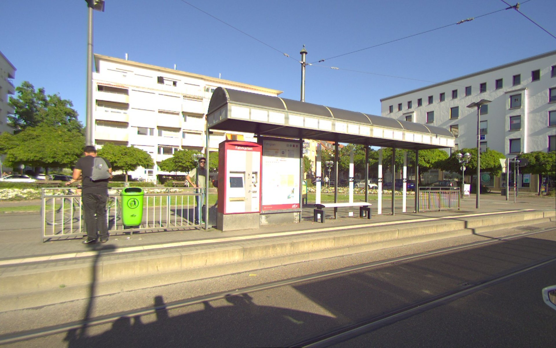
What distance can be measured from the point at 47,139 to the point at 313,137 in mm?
29694

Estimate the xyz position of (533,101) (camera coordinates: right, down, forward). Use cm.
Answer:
(3463, -984, 3901)

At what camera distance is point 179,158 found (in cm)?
3354

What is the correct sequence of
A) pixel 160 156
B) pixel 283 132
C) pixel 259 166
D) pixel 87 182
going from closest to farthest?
1. pixel 87 182
2. pixel 259 166
3. pixel 283 132
4. pixel 160 156

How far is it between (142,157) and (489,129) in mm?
48742

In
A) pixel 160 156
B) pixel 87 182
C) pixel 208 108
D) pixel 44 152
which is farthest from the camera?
pixel 160 156

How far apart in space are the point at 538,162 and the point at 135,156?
43.5 m

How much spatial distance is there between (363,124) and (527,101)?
46.4 metres

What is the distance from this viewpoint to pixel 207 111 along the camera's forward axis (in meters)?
6.27

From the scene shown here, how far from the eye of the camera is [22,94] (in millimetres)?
57072

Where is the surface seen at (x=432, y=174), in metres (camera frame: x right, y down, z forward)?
(27.47, -0.31, 51.51)

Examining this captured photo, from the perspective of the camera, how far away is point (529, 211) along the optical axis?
1091 cm

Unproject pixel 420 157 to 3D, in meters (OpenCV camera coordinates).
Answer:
(19.63, -2.52, 39.93)

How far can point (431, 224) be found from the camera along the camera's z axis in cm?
759

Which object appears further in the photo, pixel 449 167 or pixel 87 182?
pixel 449 167

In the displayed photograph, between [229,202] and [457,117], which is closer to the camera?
[229,202]

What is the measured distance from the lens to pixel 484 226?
857 cm

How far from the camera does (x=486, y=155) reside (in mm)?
35230

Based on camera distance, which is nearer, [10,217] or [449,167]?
[10,217]

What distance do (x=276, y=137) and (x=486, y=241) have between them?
5.71 meters

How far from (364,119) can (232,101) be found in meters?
3.55

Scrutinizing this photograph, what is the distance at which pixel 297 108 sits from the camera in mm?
6242

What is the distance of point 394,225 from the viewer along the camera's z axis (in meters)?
6.85
